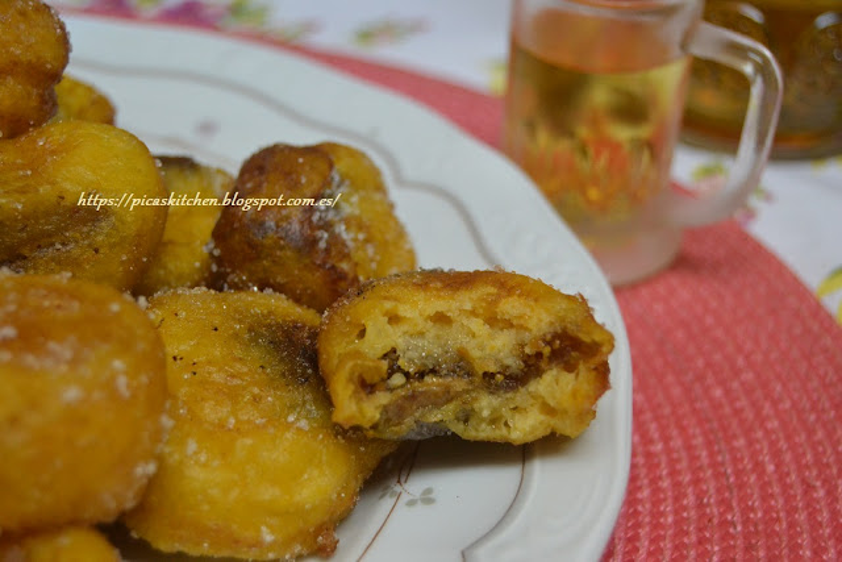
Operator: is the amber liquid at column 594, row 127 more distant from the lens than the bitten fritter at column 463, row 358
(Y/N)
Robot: Y
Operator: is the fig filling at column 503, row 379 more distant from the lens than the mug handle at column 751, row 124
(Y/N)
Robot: N
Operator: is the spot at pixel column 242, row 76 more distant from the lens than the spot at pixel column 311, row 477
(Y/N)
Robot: Y
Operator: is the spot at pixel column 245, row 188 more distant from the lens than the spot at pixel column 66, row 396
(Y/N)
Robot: Y
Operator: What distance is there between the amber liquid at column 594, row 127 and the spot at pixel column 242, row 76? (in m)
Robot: Looks like 0.085 meters.
